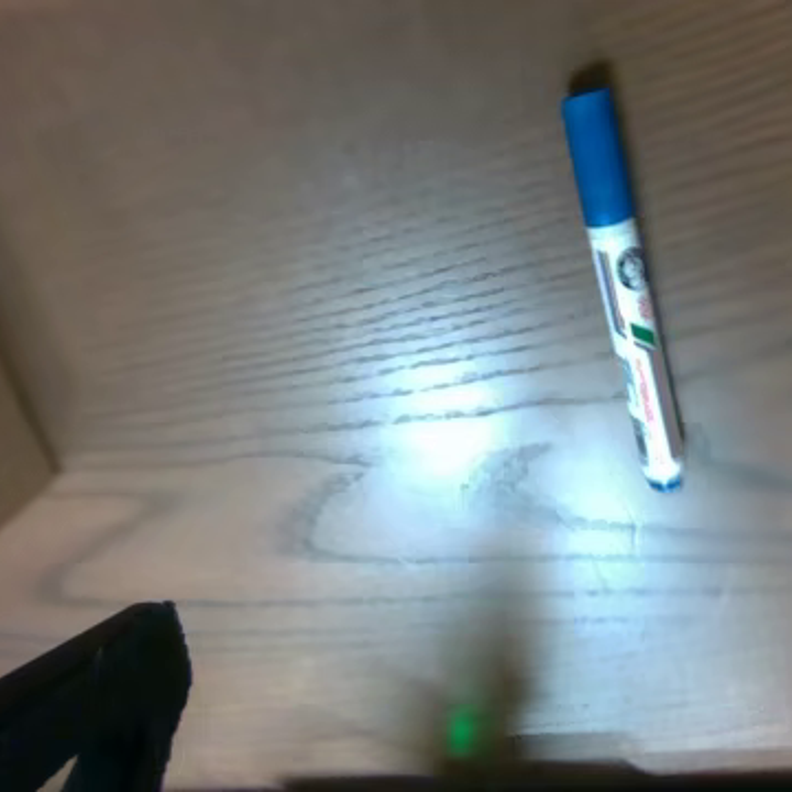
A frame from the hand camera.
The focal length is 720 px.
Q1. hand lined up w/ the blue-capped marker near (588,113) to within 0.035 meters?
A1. No.

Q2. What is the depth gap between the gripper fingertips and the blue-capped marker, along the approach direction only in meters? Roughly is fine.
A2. 0.14

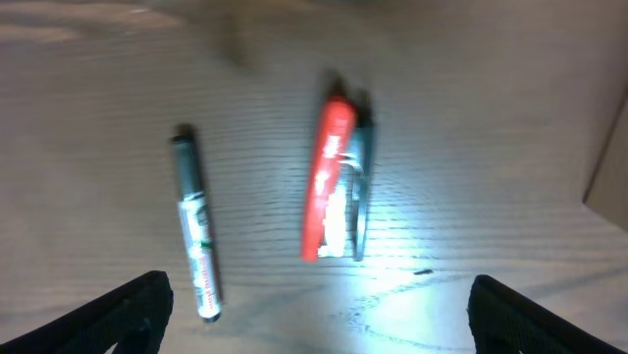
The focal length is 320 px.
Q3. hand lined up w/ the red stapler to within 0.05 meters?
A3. Yes.

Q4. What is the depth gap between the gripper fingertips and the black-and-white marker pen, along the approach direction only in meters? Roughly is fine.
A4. 0.10

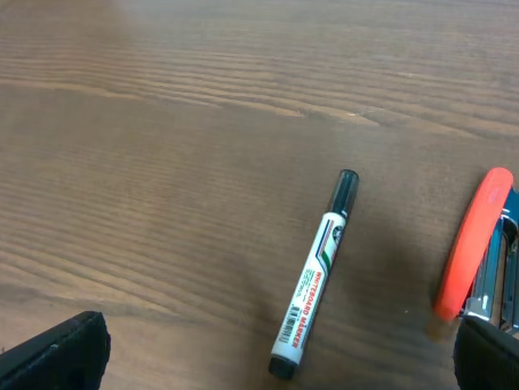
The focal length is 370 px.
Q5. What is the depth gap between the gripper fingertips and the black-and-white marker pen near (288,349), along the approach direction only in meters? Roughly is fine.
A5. 0.07

